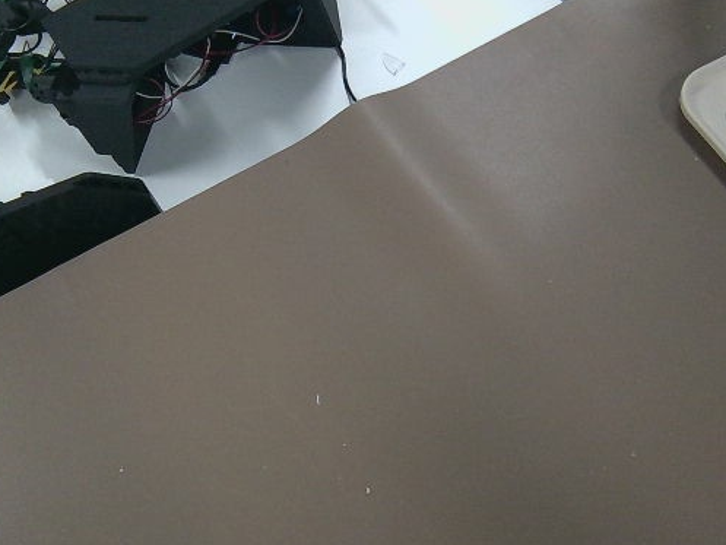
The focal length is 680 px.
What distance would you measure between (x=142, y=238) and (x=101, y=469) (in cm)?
18.2

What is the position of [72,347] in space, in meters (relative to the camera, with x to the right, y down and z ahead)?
(-0.221, 0.057, 0.506)

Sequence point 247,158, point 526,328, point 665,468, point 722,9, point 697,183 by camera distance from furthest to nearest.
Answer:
1. point 247,158
2. point 722,9
3. point 697,183
4. point 526,328
5. point 665,468

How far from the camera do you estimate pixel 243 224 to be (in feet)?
1.774

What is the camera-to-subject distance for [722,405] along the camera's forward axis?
46.2 centimetres

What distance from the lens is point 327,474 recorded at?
458 millimetres

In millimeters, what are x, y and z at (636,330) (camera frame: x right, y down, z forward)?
(192, 41, 487)

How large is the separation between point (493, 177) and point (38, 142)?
48.2 cm

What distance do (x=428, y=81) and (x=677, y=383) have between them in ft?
1.013

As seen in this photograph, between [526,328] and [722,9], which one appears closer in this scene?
[526,328]

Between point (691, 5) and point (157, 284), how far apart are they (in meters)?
0.507

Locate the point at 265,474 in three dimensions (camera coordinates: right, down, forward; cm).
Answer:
(-6.7, 13.9, 46.0)

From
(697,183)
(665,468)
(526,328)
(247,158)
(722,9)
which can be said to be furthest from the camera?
(247,158)

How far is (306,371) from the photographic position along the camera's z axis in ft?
1.602

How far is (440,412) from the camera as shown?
471 mm

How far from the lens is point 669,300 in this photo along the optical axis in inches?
19.48

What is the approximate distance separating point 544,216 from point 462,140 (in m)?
0.092

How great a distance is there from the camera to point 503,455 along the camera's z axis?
457 mm

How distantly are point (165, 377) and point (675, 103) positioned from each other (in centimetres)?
45.5

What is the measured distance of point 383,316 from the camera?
50.3 cm

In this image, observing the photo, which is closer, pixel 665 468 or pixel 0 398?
pixel 665 468

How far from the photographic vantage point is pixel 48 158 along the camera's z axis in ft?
2.309
